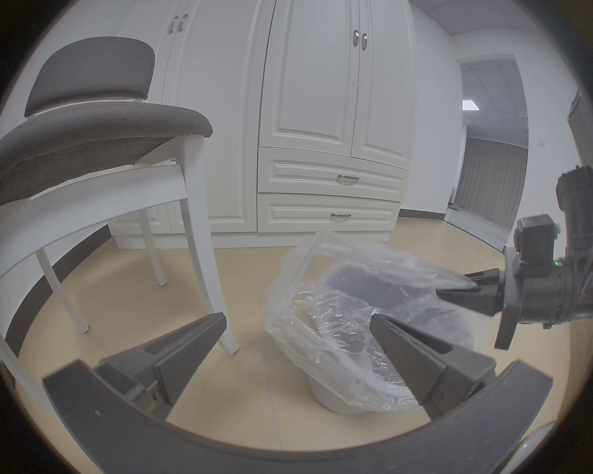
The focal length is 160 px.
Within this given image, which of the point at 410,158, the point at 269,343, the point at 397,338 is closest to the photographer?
the point at 397,338

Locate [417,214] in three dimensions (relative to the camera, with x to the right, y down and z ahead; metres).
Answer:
(1.435, -0.276, 1.604)

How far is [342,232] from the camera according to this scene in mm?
829

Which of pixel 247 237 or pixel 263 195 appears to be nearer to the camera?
pixel 263 195

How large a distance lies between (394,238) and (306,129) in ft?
2.91

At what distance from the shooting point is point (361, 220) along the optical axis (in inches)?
32.00

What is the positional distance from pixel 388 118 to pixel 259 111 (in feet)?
1.98

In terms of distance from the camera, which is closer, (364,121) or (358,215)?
(364,121)

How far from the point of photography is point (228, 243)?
725mm

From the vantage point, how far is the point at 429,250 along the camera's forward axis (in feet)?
2.84

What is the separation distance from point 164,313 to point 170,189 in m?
0.44

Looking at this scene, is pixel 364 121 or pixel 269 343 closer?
pixel 269 343

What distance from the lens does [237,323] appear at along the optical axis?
38.7cm

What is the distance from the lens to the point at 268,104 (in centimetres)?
49.1

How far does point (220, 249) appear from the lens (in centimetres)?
71.6

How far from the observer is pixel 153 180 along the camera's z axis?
117 mm

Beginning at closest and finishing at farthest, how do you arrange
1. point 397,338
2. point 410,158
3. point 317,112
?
point 397,338
point 317,112
point 410,158

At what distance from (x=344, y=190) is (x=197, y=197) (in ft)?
2.18

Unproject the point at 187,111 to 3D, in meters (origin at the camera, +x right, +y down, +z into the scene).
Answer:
(-0.100, -0.116, 0.106)

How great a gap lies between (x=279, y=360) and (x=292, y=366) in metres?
0.03

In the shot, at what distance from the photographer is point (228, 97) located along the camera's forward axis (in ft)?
1.46

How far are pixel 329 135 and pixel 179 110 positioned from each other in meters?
0.63

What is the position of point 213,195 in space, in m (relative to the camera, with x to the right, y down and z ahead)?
(-0.338, -0.172, 0.603)
